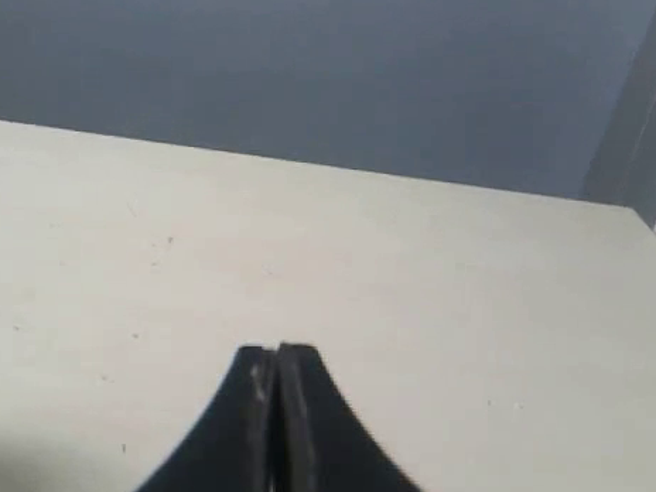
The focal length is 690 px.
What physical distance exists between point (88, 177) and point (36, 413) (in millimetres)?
280

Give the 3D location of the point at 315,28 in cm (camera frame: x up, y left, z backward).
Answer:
(27.6, 1.5, -87.4)

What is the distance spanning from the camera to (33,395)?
0.378 meters

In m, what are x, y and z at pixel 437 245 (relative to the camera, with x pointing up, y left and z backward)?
(0.001, -0.093, -0.599)

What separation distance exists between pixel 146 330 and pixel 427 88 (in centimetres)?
61.1

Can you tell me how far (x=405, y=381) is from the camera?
0.444 metres

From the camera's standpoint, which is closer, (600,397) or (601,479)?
(601,479)

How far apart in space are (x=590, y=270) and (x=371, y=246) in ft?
0.614

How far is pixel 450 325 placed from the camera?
502mm

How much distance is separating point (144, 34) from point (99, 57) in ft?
0.218

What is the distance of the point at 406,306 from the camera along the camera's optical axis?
51.4 cm

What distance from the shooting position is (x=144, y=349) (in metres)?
0.425

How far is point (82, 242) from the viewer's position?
0.512 metres

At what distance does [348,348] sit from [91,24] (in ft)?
1.965

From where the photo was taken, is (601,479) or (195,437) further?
(601,479)

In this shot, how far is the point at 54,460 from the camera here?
345 mm

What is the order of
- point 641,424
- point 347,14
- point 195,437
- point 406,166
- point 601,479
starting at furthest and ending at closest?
point 406,166, point 347,14, point 641,424, point 601,479, point 195,437

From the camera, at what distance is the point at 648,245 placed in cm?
66.5

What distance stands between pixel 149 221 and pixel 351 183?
21.2 centimetres

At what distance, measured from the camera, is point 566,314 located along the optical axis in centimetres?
54.0

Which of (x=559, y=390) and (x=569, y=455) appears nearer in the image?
(x=569, y=455)

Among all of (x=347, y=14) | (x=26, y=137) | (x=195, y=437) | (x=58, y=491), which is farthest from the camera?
(x=347, y=14)

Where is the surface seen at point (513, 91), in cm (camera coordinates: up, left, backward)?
(20.9, -24.9, -94.9)
